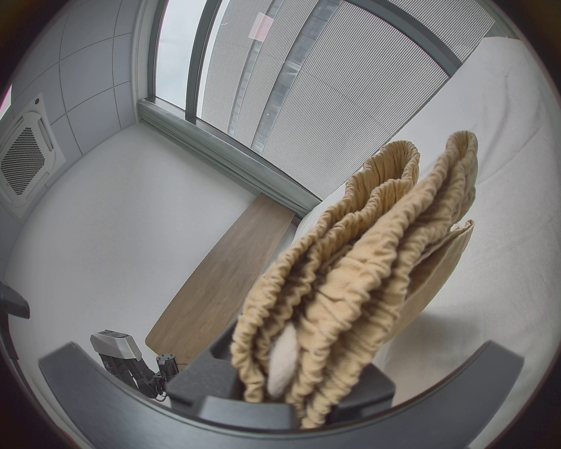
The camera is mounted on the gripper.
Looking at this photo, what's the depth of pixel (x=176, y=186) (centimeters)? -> approx. 117.5 centimeters
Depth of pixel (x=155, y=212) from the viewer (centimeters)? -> approx. 100.6 centimeters
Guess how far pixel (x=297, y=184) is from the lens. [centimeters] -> approx. 127.8 centimeters
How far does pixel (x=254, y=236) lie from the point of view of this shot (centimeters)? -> approx. 119.7 centimeters
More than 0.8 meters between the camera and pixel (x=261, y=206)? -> yes
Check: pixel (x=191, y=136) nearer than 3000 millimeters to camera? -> yes
